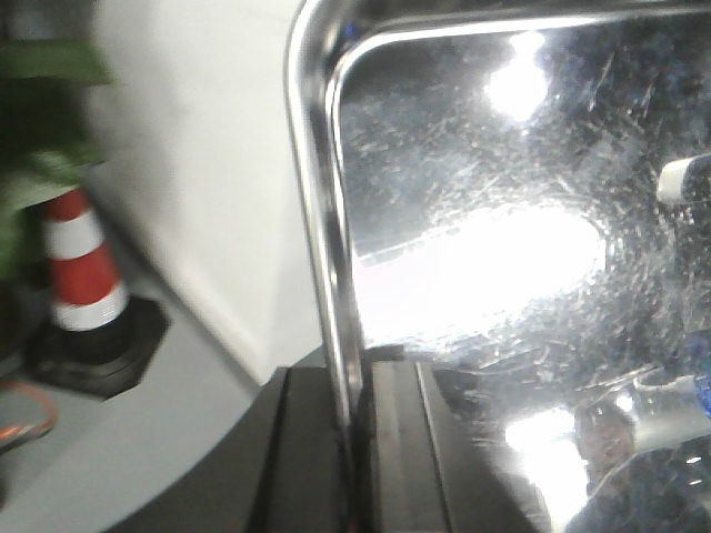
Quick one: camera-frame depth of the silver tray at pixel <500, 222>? 14.0 centimeters.
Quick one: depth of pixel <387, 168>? 13.4 centimeters.
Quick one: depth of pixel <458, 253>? 13.5 centimeters.
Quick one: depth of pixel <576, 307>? 14.4 centimeters.
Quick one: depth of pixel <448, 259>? 13.4 centimeters.
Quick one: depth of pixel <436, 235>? 13.4 centimeters.
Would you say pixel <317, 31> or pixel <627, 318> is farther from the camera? Pixel <627, 318>.
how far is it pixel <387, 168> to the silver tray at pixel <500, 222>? 3.3 centimeters.
